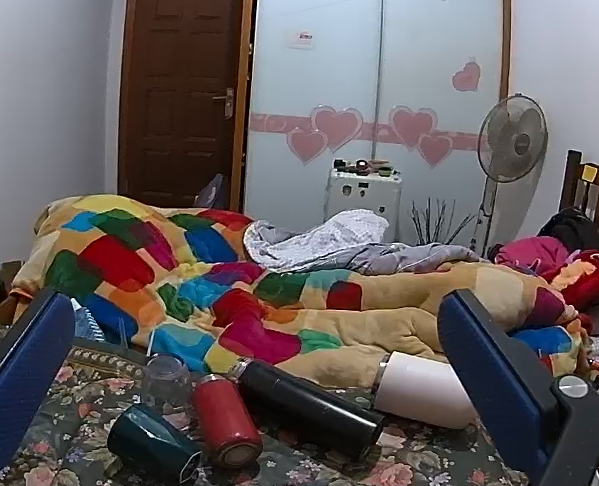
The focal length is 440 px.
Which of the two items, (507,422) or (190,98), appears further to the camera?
(190,98)

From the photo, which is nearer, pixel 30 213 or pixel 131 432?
pixel 131 432

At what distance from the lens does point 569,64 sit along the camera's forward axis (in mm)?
1658

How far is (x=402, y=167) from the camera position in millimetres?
2412

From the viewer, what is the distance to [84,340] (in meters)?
0.752

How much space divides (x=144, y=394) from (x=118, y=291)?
41.9cm

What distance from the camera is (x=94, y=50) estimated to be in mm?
2426

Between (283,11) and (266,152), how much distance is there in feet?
2.614

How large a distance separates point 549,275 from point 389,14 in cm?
166.9

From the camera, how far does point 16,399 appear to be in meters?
0.080

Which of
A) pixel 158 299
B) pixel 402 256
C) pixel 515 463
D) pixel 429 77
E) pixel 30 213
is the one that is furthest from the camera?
pixel 429 77

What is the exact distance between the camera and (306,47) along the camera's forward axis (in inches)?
86.81

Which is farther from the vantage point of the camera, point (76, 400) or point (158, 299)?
point (158, 299)

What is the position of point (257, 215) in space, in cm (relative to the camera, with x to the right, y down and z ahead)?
(-24.0, -15.7, 247.8)

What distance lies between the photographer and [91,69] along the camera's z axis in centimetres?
244.1

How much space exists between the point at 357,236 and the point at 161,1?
2396mm

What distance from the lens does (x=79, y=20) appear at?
2.111 m

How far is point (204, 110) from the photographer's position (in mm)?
2838

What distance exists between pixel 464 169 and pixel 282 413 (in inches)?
88.17

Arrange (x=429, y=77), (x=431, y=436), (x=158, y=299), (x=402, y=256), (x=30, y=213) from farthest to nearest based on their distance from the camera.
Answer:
(x=429, y=77)
(x=30, y=213)
(x=402, y=256)
(x=158, y=299)
(x=431, y=436)

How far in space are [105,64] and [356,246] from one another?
7.922ft

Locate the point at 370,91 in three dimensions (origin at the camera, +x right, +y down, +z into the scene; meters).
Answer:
(0.406, -0.824, 2.288)

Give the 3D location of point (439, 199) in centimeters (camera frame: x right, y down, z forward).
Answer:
(82.4, -23.3, 246.7)
